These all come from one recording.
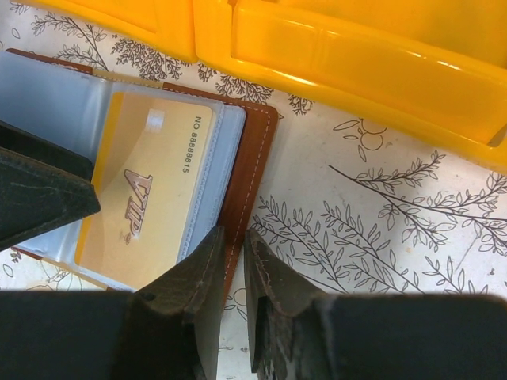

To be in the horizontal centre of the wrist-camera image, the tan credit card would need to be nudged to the right.
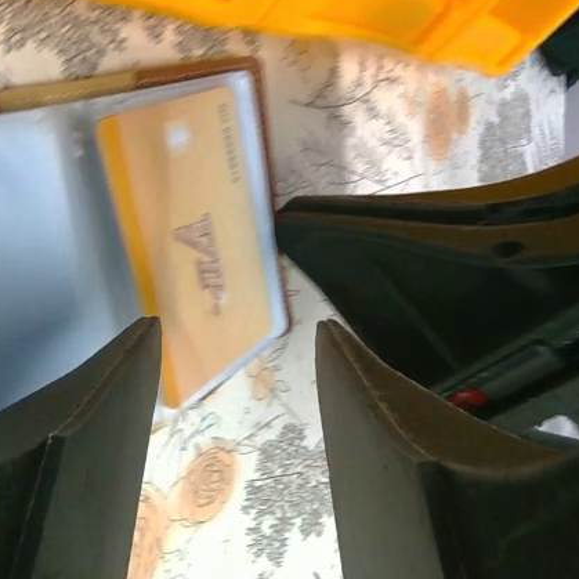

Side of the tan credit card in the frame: left.
